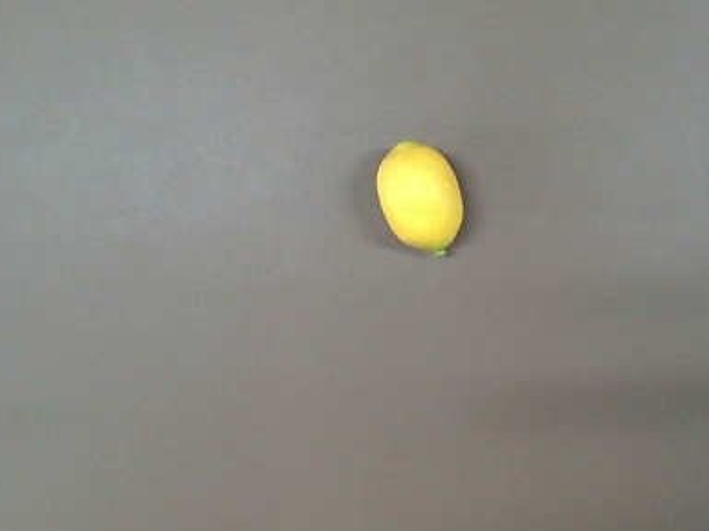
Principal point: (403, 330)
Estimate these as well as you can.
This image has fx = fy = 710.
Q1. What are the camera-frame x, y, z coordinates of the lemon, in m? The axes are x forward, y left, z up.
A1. (0.532, -0.013, 0.101)

